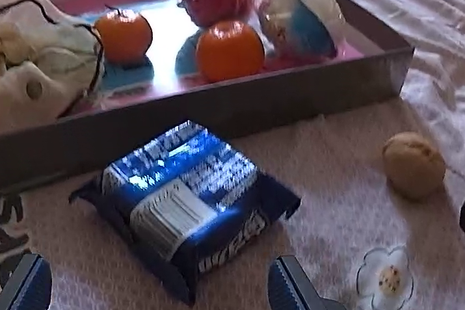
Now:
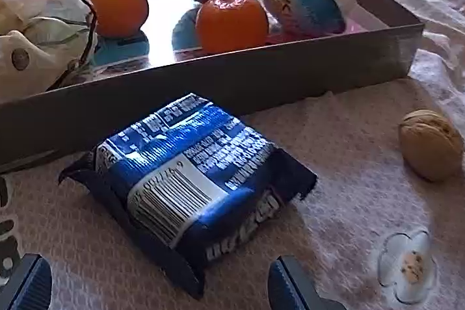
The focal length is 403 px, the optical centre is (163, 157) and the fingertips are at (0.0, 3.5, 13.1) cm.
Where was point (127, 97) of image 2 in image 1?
[130, 124]
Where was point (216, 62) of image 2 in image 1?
[213, 91]
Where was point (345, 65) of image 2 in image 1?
[336, 88]
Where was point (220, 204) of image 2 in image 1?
[210, 223]
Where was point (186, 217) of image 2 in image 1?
[180, 234]
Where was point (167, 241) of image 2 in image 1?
[164, 255]
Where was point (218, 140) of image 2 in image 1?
[211, 165]
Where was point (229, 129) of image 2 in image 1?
[221, 155]
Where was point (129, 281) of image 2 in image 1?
[130, 289]
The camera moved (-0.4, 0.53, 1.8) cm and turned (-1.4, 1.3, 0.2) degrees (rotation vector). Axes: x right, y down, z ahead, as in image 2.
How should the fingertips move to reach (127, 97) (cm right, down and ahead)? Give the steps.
Same point in image 1: (130, 124)
Lens distortion: small
Without the rotation = (130, 124) rotated by (1.4, -1.3, -0.2) degrees = (121, 114)
Parallax in y = 114 - 97 = 17 px
Pixels from centre = 114 - 157 = -43 px
Depth = (focal length * move down - pixels from centre * move ahead) / parallax = (403 * 0.53 - (-43) * 1.8) / 17 = (213.59 - (-77.4)) / 17 = 290.99 / 17 = 17.1 cm
Right of the camera = (x - centre x) * depth / focal length = (127 - 163) * 17.1 / 403 = -1.5 cm
Down from the camera = (y - centre y) * depth / focal length = (97 - 157) * 17.1 / 403 = -2.5 cm
From the fingertips = (right, down, depth) - fingertips = (-1.5, -2.5, 17.1) - (0.0, 3.5, 13.1) = (-1.5, -6.0, 4.0) cm
Would the fingertips close on that exact spot? no
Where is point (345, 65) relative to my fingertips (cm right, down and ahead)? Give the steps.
Same point in image 1: (336, 88)
Lens distortion: too large to triangulate
Depth by eye ~ 19.5 cm
Right of the camera ~ 9.7 cm
Down from the camera ~ -4.9 cm
From the fingertips = (right, down, depth) - fingertips = (9.7, -4.9, 19.5) - (0.0, 3.5, 13.1) = (9.7, -8.4, 6.4) cm
Would the fingertips close on that exact spot? no
